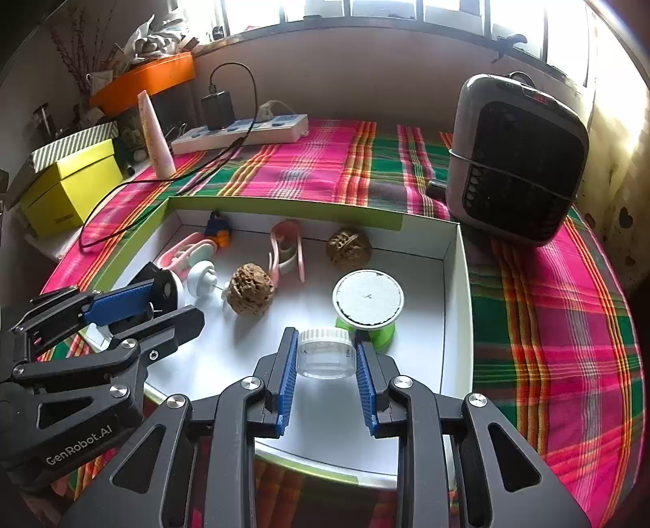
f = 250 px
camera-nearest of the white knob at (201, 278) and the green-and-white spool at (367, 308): The green-and-white spool.
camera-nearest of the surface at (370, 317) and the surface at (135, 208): The surface at (370, 317).
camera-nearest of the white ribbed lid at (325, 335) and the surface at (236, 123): The white ribbed lid at (325, 335).
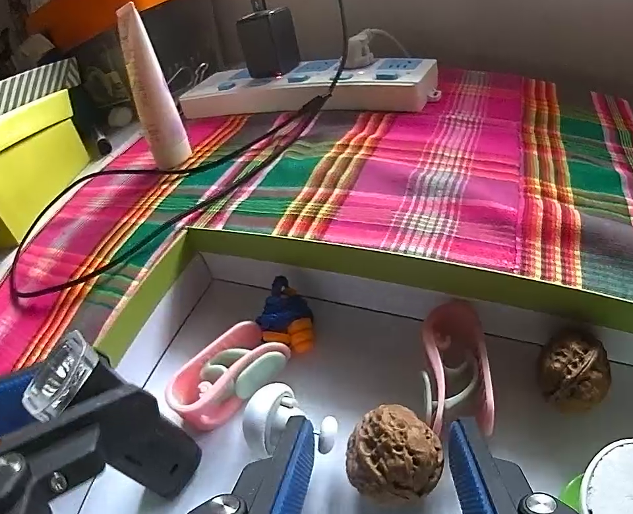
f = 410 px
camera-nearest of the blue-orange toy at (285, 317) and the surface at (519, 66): The blue-orange toy at (285, 317).
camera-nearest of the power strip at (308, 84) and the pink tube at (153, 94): The pink tube.
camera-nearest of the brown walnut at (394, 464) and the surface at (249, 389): The brown walnut at (394, 464).
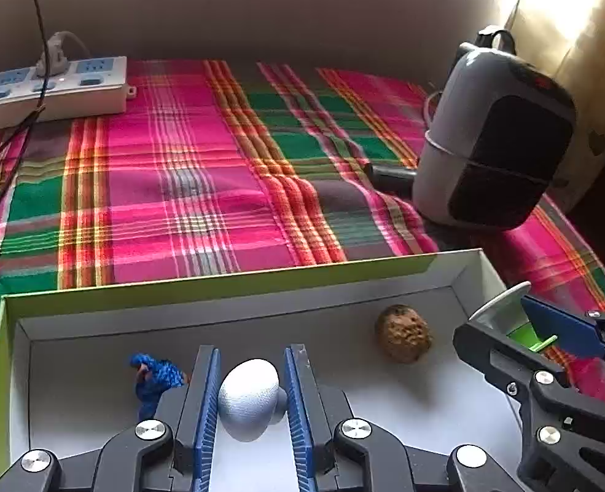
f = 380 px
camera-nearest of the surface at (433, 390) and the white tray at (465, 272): The surface at (433, 390).
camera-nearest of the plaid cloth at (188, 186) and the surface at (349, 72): The plaid cloth at (188, 186).
